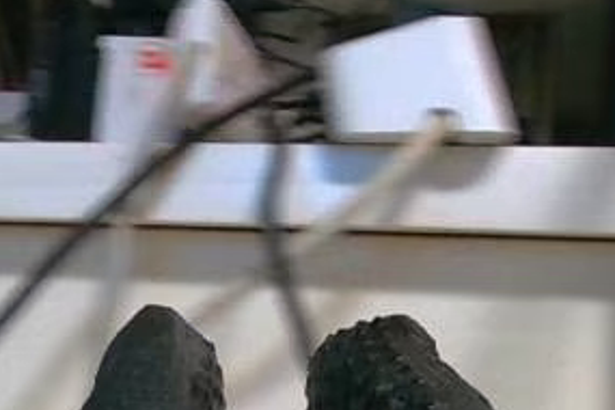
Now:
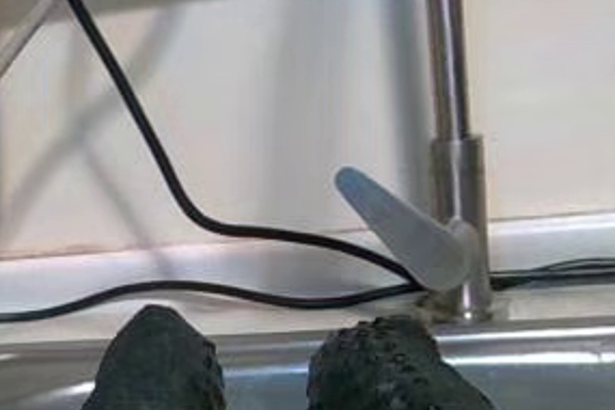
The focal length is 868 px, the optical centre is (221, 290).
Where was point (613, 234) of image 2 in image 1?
out of view
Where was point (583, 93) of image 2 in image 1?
out of view
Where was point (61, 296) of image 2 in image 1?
out of view
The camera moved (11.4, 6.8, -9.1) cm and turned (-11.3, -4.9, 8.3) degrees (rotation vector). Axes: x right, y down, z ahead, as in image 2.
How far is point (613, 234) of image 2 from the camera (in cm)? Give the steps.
Match in image 1: out of view, so can't triangulate
Depth by eye ~ 44.0 cm
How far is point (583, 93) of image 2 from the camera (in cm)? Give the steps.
Match in image 1: out of view, so can't triangulate
Depth by eye ~ 43.0 cm
